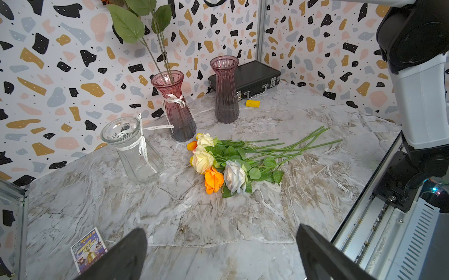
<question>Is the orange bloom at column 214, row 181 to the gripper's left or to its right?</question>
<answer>left</answer>
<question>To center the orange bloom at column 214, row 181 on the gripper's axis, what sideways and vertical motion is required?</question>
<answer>2.0 centimeters to the left / 18.8 centimeters down</answer>
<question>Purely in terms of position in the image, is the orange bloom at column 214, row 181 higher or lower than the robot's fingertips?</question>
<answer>higher</answer>
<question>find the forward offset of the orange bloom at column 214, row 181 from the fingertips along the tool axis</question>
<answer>28.1 centimeters</answer>
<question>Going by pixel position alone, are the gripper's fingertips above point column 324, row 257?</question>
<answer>yes</answer>
